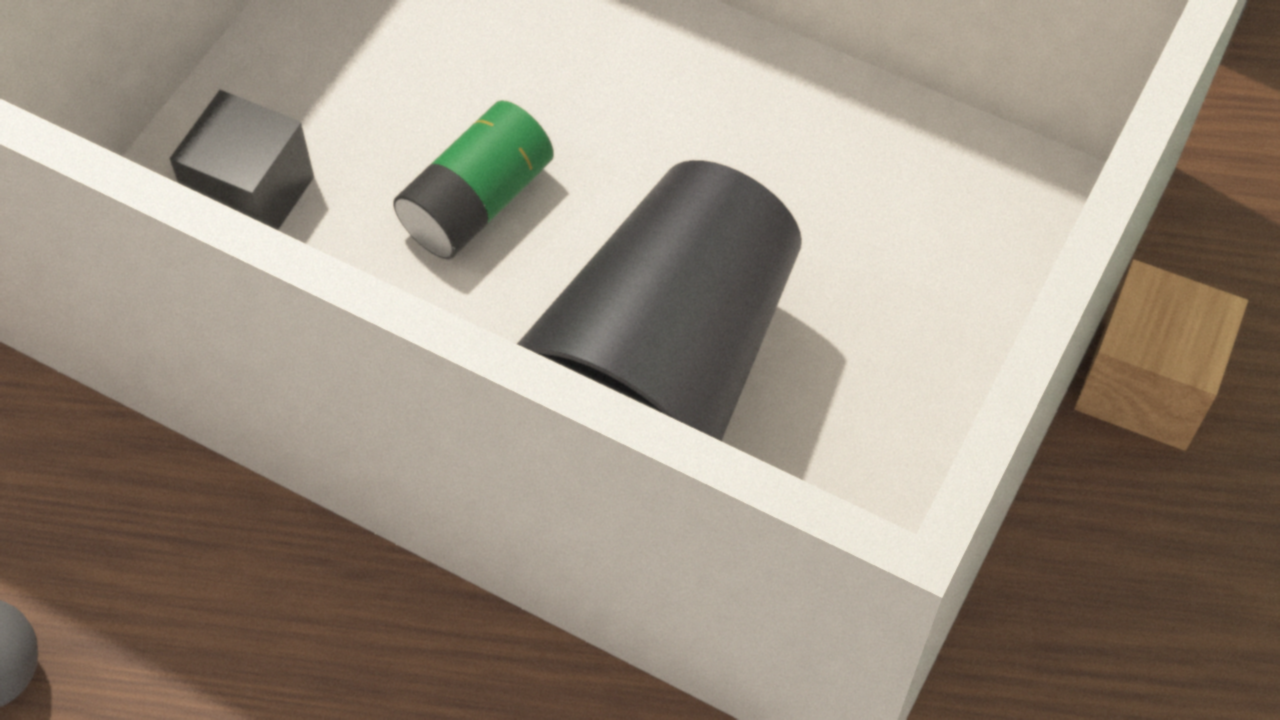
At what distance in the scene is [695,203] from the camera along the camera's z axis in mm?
693

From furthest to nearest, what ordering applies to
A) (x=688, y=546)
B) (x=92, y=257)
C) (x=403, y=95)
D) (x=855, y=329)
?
1. (x=403, y=95)
2. (x=855, y=329)
3. (x=92, y=257)
4. (x=688, y=546)

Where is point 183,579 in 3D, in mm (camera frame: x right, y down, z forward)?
(-168, 81, 702)

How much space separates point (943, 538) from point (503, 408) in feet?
0.437

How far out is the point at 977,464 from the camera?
53.7cm

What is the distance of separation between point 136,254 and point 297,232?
0.555 feet

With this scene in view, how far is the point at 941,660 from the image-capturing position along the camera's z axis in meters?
0.687

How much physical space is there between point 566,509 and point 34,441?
0.246 meters

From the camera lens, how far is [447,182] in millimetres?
747

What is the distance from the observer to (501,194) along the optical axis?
75.8cm

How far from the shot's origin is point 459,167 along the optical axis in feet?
2.461

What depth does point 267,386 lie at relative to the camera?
644mm

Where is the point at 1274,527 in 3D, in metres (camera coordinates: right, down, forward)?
(0.237, 0.063, 0.714)

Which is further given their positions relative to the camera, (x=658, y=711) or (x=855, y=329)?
(x=855, y=329)

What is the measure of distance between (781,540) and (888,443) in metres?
0.198

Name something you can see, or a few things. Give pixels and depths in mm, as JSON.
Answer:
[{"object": "block", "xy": [245, 159], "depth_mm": 746}, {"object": "cube", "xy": [1161, 355], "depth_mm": 700}]

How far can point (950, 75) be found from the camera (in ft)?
2.619

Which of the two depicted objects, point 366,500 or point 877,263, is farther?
point 877,263
